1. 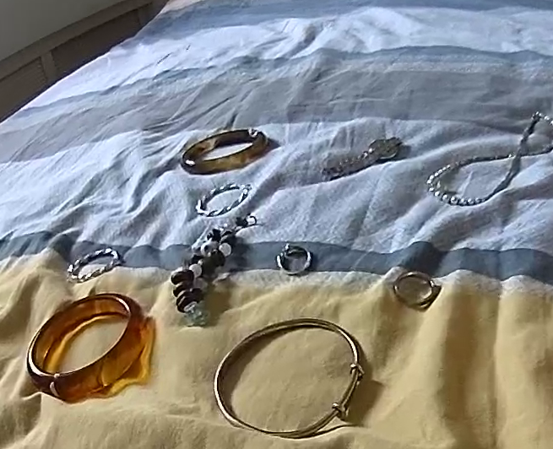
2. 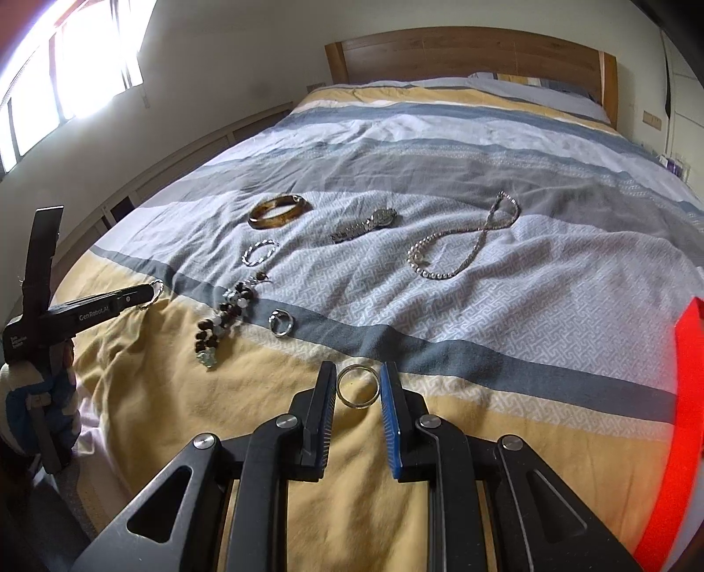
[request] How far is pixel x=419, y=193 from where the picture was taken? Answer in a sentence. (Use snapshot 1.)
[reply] Pixel x=419, y=193 lies at roughly 338 millimetres from the camera.
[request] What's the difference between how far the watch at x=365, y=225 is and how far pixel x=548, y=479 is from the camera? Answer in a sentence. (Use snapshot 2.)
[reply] Seen from the camera, the watch at x=365, y=225 lies further off than pixel x=548, y=479 by about 217 millimetres.
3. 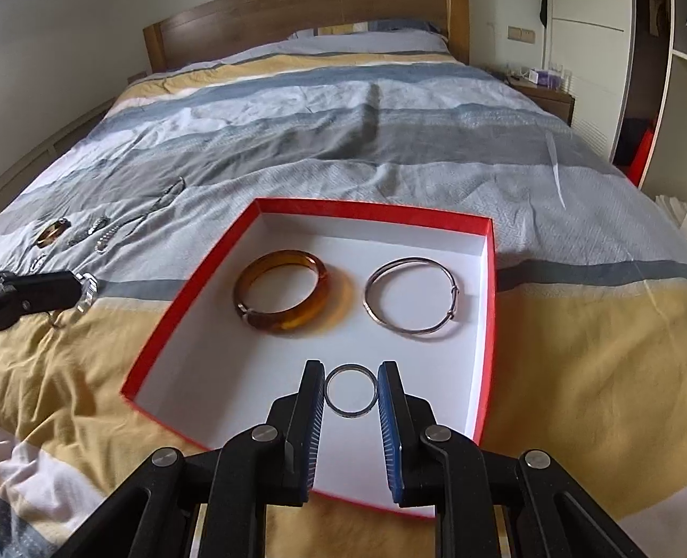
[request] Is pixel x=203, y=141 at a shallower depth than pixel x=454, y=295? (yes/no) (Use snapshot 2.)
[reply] No.
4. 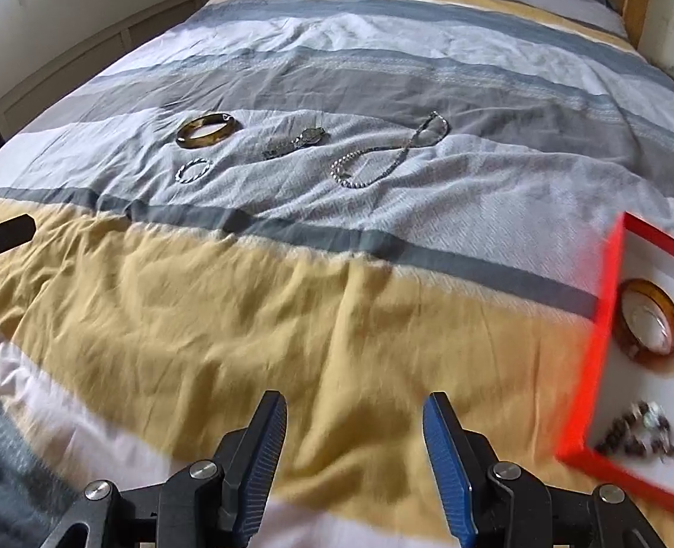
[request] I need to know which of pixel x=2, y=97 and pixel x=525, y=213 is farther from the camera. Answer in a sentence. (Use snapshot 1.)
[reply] Measured from the camera, the farther of pixel x=2, y=97 and pixel x=525, y=213 is pixel x=2, y=97.
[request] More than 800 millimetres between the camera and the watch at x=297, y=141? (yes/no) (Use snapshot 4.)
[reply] No.
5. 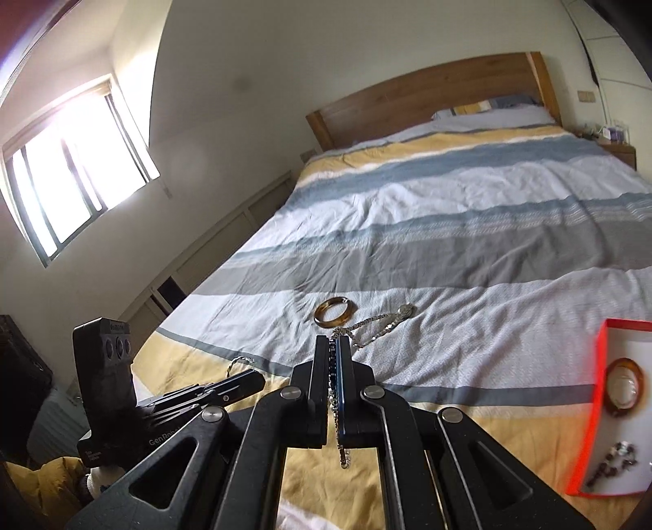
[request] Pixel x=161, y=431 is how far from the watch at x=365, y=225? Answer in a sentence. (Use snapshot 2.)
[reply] The distance separating the watch at x=365, y=225 and pixel x=161, y=431 is roughly 251 millimetres.
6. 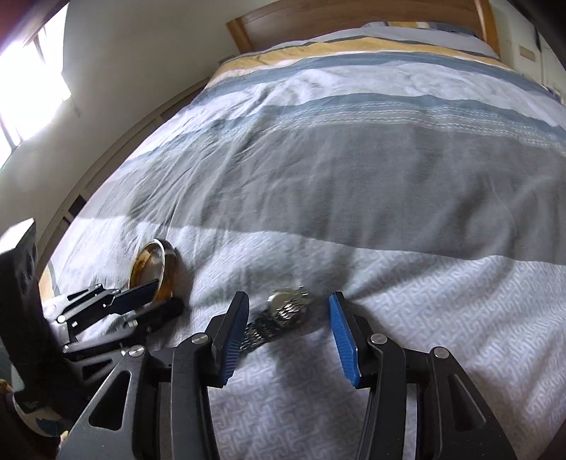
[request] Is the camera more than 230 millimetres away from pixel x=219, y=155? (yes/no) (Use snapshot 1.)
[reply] Yes.
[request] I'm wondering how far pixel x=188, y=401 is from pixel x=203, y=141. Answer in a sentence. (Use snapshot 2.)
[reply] distance from pixel x=203, y=141 to pixel x=188, y=401 is roughly 1688 millimetres
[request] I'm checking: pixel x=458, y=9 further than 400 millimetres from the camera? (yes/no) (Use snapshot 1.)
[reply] Yes.
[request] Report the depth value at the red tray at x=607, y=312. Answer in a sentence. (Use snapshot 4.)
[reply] The depth of the red tray at x=607, y=312 is 186 millimetres.
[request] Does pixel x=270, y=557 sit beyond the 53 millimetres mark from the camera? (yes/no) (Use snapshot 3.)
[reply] Yes.
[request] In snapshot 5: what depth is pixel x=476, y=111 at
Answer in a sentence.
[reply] Measured from the camera, pixel x=476, y=111 is 1086 millimetres away.
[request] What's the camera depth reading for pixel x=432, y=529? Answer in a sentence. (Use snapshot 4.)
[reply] In camera coordinates, pixel x=432, y=529 has a depth of 150 millimetres.
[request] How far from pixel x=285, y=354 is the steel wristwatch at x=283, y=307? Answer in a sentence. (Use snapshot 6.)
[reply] The segment joining the steel wristwatch at x=283, y=307 and pixel x=285, y=354 has a length of 25 millimetres.
